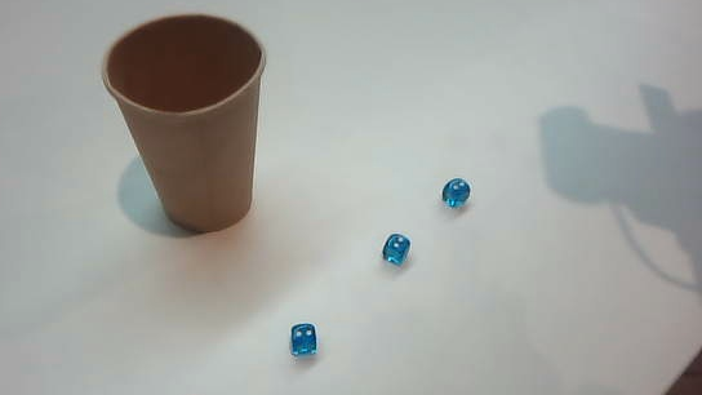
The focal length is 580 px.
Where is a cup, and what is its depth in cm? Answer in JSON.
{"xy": [181, 75], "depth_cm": 30.3}
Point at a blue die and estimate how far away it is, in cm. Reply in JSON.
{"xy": [305, 341], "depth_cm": 27.5}
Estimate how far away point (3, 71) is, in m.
0.411
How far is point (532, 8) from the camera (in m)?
0.472
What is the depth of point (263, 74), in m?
0.415
